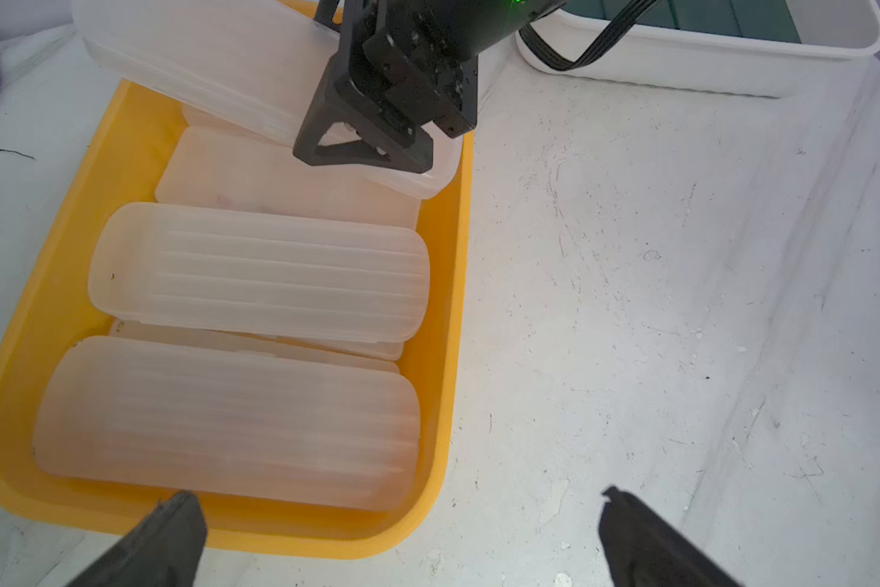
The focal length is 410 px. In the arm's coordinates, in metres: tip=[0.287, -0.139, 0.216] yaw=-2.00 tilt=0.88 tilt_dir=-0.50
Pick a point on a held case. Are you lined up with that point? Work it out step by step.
Held case: at (190, 38)
Where the gripper would land if lowered vertically: (390, 491)
Error right in the image ≈ -0.117 m
Error up in the image ≈ 0.218 m
Image right, in the arm's axes = (cos(yaw), sin(yaw)) = (cos(-2.00), sin(-2.00)) = (-0.416, -0.909)
Image up, in the arm's axes = (-sin(yaw), cos(yaw)) = (0.909, -0.416)
Move = error right * image right + error up * image up = -0.117 * (-0.416, -0.909) + 0.218 * (0.909, -0.416) = (0.247, 0.016) m
Target = tip + move = (0.287, -0.139) + (0.247, 0.016) = (0.534, -0.123) m
Distance to move = sqrt(0.247^2 + 0.016^2) = 0.248 m
Lined up (within 0.02 m)? 0.248 >= 0.02, so no
